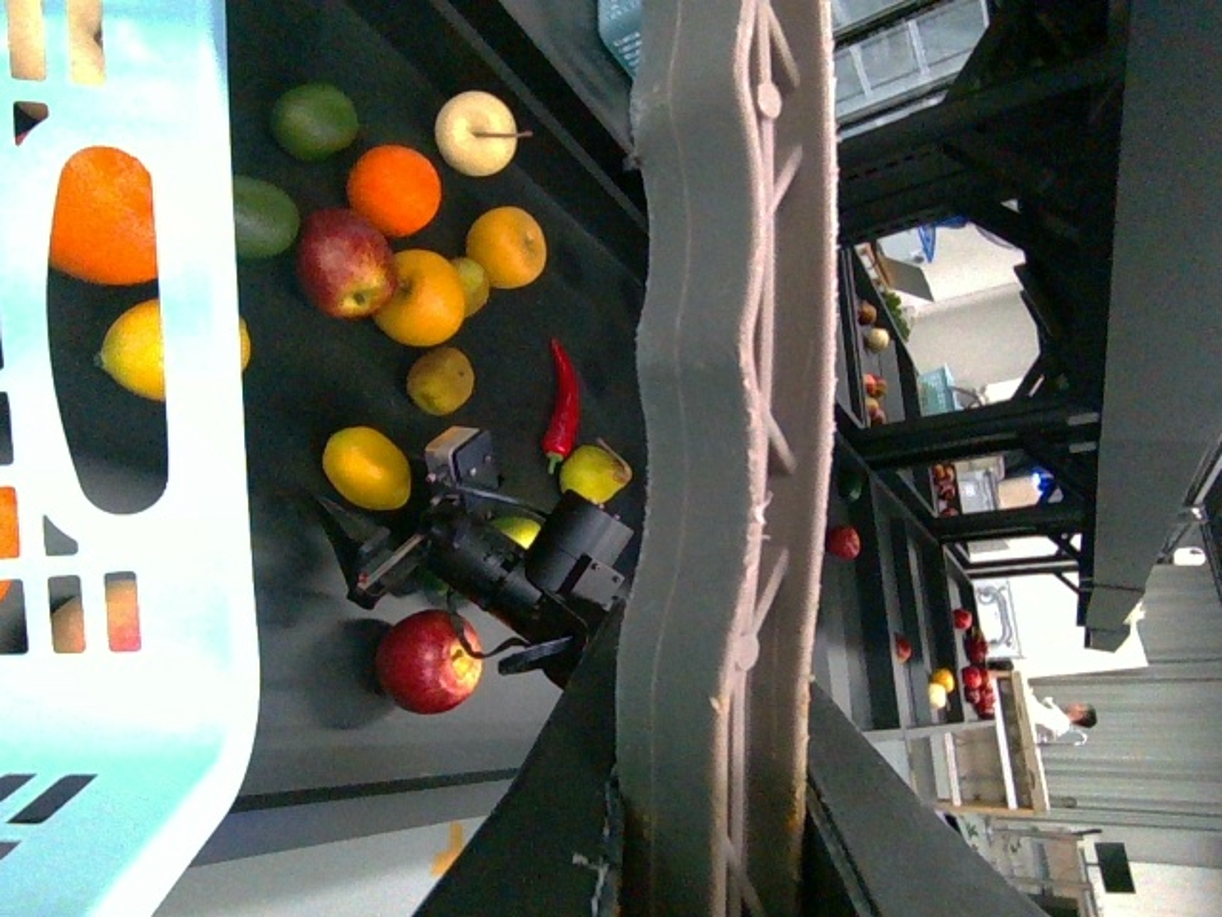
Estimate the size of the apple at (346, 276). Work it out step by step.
Physical span ≈ 8.3 cm
Edges: (346, 209), (346, 318)
Span in the image = 318 - 209 = 109 px
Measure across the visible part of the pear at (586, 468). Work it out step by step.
Physical span ≈ 6.6 cm
Edges: (571, 453), (613, 495)
Span in the image = √((613 - 571)² + (495 - 453)²) = 59 px
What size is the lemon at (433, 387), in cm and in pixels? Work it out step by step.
Physical span ≈ 6.2 cm
Edges: (416, 405), (465, 356)
Span in the image = √((465 - 416)² + (405 - 356)²) = 69 px
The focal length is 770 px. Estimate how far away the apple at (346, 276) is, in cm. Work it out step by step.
Depth = focal length · physical span / span in the image = 770 · 8.3 / 109 = 58.6 cm
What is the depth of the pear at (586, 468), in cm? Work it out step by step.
Depth = focal length · physical span / span in the image = 770 · 6.6 / 59 = 86.1 cm
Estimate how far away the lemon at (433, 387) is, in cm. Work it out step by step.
Depth = focal length · physical span / span in the image = 770 · 6.2 / 69 = 69.2 cm
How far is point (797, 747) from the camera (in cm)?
7.0
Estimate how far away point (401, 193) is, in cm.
64.3
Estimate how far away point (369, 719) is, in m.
0.582
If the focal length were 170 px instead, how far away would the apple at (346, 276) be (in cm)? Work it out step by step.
Depth = focal length · physical span / span in the image = 170 · 8.3 / 109 = 12.9 cm
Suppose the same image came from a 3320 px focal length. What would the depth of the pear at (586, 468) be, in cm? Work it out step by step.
Depth = focal length · physical span / span in the image = 3320 · 6.6 / 59 = 371.4 cm
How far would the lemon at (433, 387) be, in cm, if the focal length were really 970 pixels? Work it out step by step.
Depth = focal length · physical span / span in the image = 970 · 6.2 / 69 = 87.2 cm
